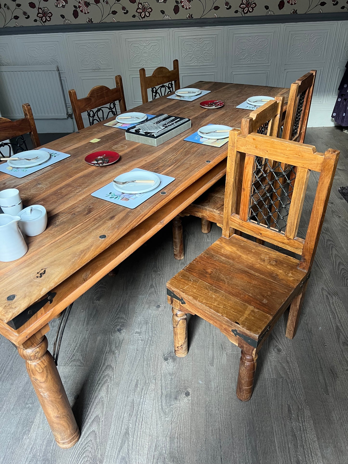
**Question:** How far from the camera would you say the white placemat seen at 130,197 is in feet? Number only.
**Answer:** 5.7

**Question:** How far from the camera would you say the white plate seen at 134,185 is in feet? Number only.
**Answer:** 5.9

**Question:** How far from the camera would you say the fork seen at 136,181 is in feet? Number only.
**Answer:** 6.0

**Question:** How far from the camera would you say the red plate with crumbs seen at 102,158 is in feet? Number only.
**Answer:** 6.7

**Question:** How far from the camera would you say point 98,199 is in feet? Number only.
**Answer:** 5.8

